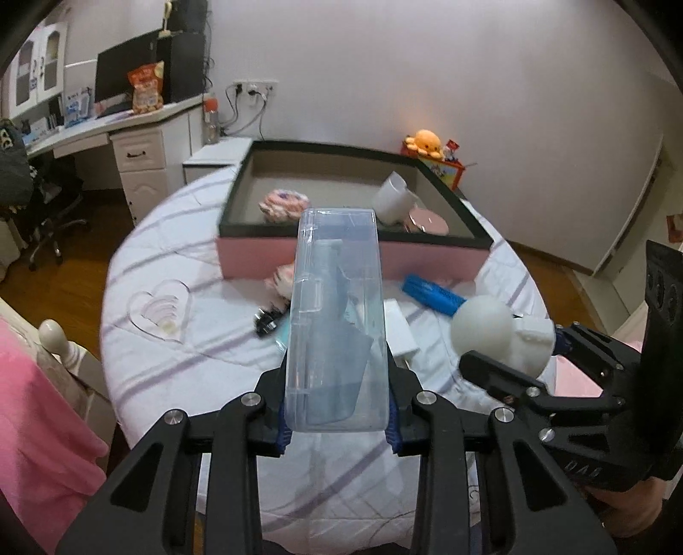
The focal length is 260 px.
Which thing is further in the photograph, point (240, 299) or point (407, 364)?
point (240, 299)

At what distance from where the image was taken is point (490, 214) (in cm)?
162.9

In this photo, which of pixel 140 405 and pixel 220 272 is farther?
pixel 220 272

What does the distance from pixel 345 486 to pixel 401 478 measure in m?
0.037

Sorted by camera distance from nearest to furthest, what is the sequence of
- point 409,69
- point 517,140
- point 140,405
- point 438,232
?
1. point 140,405
2. point 438,232
3. point 409,69
4. point 517,140

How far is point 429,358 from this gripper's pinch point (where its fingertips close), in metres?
0.113

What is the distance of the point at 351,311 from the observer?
88 millimetres

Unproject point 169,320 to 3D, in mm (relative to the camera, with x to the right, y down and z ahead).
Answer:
(-138, 33, 185)

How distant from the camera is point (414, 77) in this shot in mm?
1034

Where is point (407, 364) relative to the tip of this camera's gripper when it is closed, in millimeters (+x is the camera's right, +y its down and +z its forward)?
(57, 31, 64)

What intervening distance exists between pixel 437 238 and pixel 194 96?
1400 mm

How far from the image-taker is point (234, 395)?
0.158 metres

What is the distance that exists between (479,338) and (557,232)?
8.161ft

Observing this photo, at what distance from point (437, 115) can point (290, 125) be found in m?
0.828

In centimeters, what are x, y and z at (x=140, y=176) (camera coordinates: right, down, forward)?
(-88.2, -47.0, 87.7)

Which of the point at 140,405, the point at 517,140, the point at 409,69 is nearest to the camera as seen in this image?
the point at 140,405

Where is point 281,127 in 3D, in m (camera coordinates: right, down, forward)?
(-0.299, -0.852, 1.259)

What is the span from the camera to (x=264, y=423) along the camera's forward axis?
0.069 metres

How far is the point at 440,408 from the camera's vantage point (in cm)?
7.2

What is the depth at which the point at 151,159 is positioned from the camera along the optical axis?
82.9 centimetres

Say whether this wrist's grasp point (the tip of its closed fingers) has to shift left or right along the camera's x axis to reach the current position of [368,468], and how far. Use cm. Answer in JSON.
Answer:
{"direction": "right", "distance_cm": 2.1}

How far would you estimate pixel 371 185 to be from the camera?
0.404 m

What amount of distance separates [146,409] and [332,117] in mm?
1470

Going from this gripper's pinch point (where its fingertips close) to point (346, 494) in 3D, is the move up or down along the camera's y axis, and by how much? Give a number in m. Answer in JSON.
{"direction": "down", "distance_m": 0.097}

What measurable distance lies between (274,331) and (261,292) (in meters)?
0.043

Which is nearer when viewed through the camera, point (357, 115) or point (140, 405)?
point (140, 405)

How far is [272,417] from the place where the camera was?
7.1 centimetres
